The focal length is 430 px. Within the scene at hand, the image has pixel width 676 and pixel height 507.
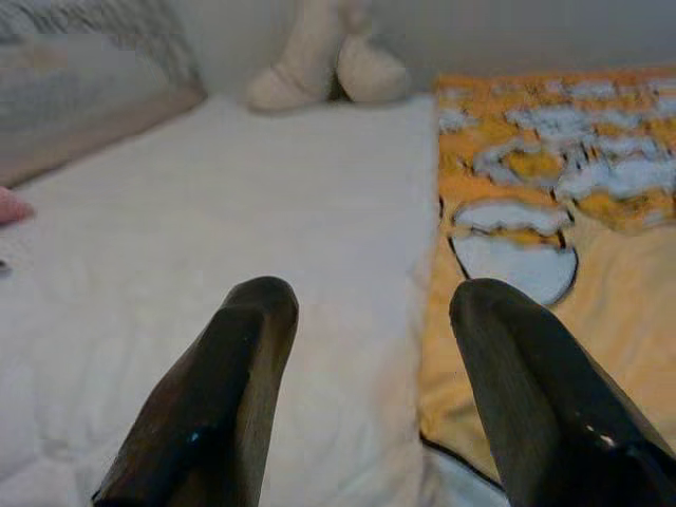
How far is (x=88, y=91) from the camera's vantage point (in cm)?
101.3

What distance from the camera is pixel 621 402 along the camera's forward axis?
0.06 m

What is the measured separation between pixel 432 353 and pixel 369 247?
0.21 meters

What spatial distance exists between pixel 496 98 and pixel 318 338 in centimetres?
88.5

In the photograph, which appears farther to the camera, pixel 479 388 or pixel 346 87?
pixel 346 87

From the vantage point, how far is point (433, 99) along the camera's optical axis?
112.3cm

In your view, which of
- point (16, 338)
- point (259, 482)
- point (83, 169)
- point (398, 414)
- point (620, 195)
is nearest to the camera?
point (259, 482)

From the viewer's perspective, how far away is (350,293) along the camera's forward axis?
1.499ft

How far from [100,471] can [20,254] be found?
0.41 metres

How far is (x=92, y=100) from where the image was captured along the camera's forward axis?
1.02 m

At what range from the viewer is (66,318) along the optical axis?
18.30 inches

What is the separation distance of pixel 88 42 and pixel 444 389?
116.4cm

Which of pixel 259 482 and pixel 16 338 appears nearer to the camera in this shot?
pixel 259 482

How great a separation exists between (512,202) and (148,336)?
18.49 inches

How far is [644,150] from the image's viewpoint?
2.261 ft

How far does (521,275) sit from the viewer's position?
1.369 feet

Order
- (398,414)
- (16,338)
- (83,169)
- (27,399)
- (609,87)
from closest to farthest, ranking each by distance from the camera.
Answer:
(398,414) → (27,399) → (16,338) → (83,169) → (609,87)

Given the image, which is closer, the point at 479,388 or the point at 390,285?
the point at 479,388

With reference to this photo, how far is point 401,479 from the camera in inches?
11.91

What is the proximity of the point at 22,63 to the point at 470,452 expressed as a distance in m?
1.10

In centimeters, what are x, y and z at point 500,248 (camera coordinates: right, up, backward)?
(16.6, 0.8, -45.4)

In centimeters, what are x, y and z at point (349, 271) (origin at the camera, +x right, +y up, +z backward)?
(0.7, -1.8, -49.2)

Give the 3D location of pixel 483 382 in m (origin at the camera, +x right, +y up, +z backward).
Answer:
(0.029, -0.026, -0.088)
